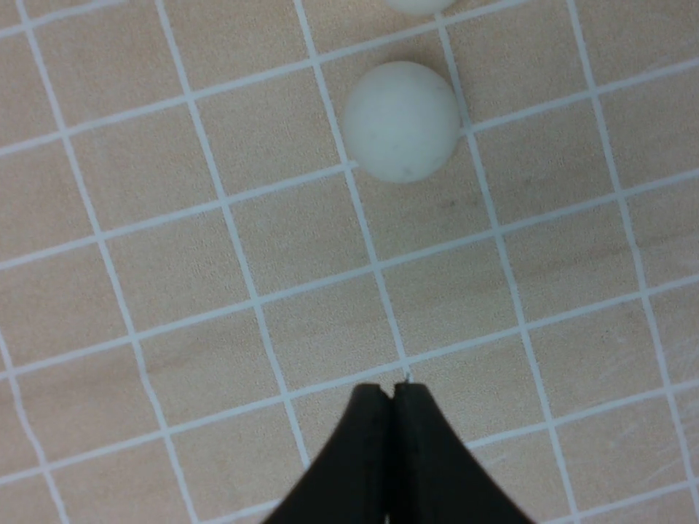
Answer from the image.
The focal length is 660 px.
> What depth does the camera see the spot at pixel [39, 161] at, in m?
0.245
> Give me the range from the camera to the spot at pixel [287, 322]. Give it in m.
0.250
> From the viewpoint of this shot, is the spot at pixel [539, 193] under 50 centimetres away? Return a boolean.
True
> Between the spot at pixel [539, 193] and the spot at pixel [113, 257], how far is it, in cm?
16.0
